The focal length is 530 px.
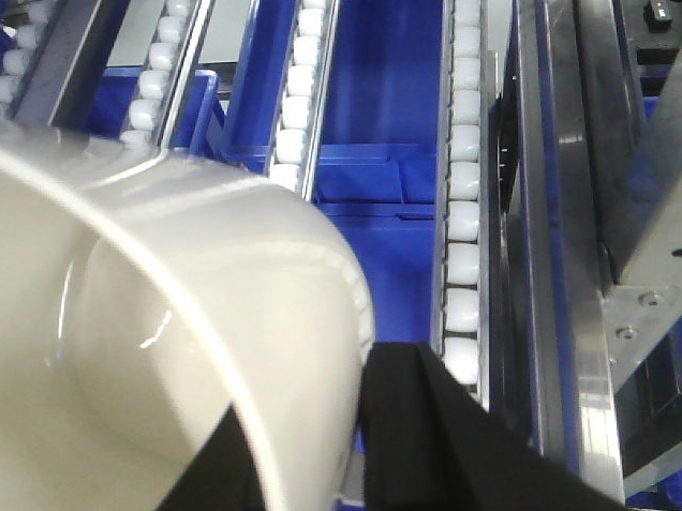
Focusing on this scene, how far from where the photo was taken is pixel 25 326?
15.5 centimetres

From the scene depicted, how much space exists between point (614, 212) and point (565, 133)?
88 mm

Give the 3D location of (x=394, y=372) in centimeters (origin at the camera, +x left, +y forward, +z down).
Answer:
(-1.0, 10.5, 2.3)

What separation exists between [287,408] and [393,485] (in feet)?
0.063

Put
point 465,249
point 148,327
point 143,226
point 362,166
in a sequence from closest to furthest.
1. point 143,226
2. point 148,327
3. point 465,249
4. point 362,166

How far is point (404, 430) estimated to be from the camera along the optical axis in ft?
0.295

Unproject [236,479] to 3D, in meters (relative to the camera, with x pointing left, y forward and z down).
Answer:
(0.014, 0.074, 0.031)

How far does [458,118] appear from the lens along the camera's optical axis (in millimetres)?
446

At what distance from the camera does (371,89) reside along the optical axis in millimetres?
897

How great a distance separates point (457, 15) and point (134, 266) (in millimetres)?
448

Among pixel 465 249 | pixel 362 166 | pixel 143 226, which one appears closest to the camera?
pixel 143 226

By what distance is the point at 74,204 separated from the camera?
0.065 metres

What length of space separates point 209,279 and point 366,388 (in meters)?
0.044

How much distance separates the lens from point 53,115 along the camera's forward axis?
1.577 feet

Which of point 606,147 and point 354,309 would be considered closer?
point 354,309

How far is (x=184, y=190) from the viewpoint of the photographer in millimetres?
84

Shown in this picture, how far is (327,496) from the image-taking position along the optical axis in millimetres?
87

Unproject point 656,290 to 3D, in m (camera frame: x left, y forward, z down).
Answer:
(-0.205, 0.349, 0.023)

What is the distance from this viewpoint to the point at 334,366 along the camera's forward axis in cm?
9.2

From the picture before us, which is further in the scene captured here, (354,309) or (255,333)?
(354,309)

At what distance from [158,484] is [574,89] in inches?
16.81

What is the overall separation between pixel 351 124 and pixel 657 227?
24.85 inches

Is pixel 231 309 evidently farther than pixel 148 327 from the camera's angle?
No
